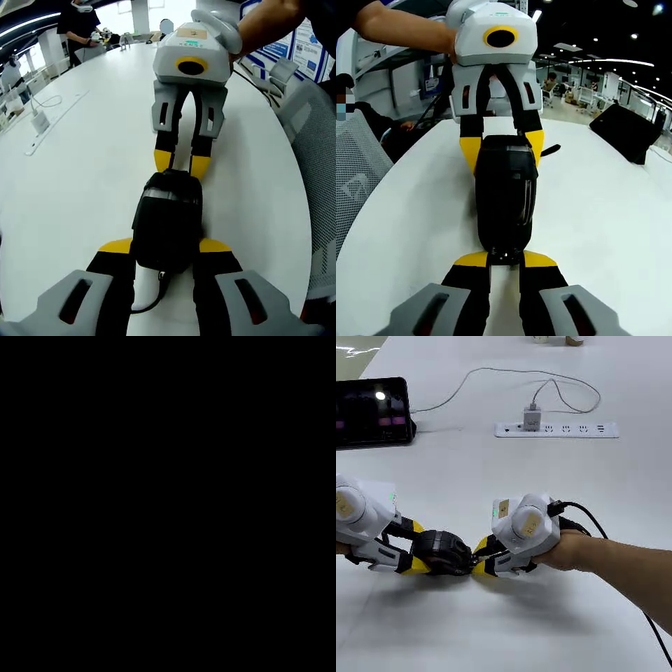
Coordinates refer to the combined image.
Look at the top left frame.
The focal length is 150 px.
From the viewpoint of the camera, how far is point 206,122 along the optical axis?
0.163 meters

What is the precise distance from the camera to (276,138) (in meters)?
0.257

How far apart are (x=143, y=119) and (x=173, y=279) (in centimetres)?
27.8

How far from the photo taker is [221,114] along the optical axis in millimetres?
160

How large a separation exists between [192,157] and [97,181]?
14.4 cm

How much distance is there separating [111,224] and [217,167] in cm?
17.1

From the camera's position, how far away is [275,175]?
20.4 centimetres

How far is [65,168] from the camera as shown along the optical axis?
22.2 cm

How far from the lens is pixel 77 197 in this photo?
7.46 inches

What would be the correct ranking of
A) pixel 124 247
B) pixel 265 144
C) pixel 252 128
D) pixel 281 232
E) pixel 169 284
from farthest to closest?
pixel 252 128
pixel 265 144
pixel 281 232
pixel 169 284
pixel 124 247

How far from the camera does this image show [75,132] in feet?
0.916

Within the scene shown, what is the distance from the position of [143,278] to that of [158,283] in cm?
1.8

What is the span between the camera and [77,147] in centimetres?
25.1

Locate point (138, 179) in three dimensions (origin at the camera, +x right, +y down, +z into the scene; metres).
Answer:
(-0.041, 0.017, 0.206)

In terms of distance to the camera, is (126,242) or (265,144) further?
(265,144)

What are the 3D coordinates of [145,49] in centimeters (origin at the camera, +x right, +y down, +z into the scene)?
(-18.0, -93.3, 88.6)

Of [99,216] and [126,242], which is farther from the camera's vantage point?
[99,216]
